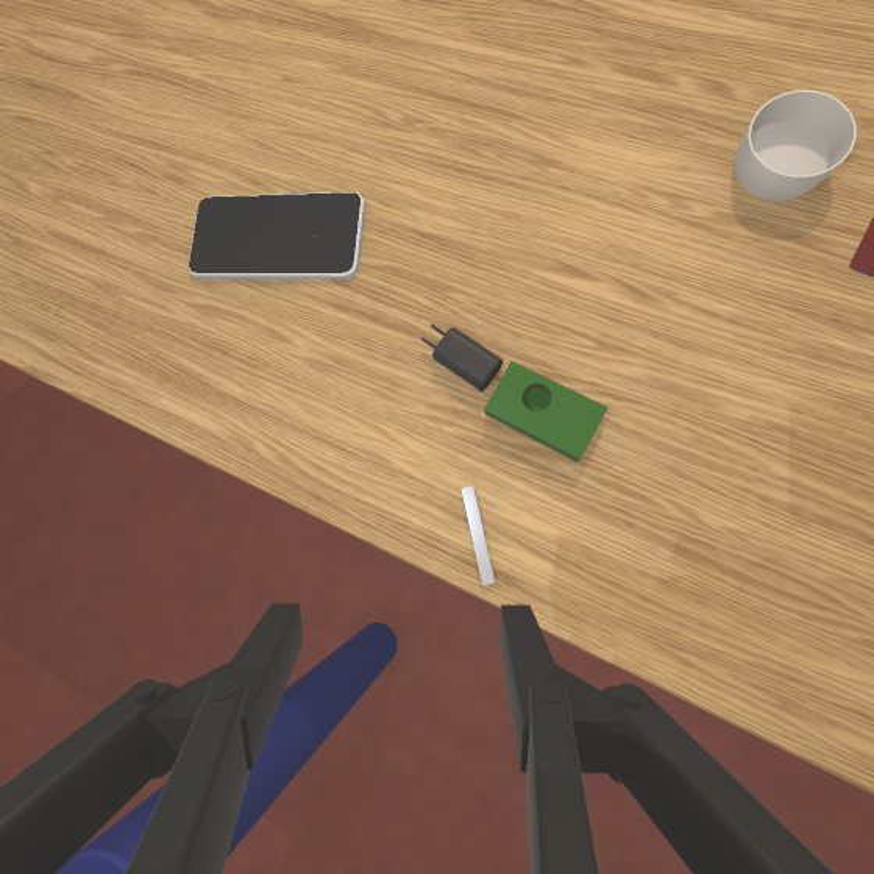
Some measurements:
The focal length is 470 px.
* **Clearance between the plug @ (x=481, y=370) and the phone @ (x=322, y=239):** 8.7 cm
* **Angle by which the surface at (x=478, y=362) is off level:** 0°
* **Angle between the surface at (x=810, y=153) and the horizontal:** 0°
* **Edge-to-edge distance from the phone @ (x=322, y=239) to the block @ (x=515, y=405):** 15.7 cm
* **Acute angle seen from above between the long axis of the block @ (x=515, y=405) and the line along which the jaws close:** 29°
